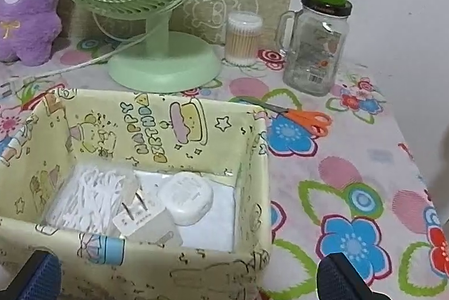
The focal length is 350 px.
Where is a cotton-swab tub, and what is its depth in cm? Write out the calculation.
Pixel: (243, 40)
Opposite edges: (224, 35), (259, 41)
Size in pixels = √((259 − 224)² + (41 − 35)²) = 36 px
Actual size ≈ 5.4 cm
Depth = focal length × actual size ÷ size in pixels = 350 × 5.4 ÷ 36 = 52.5 cm
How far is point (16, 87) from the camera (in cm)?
49.1
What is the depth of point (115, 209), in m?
0.31
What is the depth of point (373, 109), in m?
0.48
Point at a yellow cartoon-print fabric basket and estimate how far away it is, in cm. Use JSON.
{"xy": [134, 273], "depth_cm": 20.5}
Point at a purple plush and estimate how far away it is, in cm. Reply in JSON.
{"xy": [25, 8], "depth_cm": 48.6}
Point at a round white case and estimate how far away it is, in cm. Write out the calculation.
Pixel: (188, 198)
Opposite edges: (172, 175), (202, 216)
Size in pixels = √((202 − 172)² + (216 − 175)²) = 51 px
Actual size ≈ 4.7 cm
Depth = focal length × actual size ÷ size in pixels = 350 × 4.7 ÷ 51 = 32.3 cm
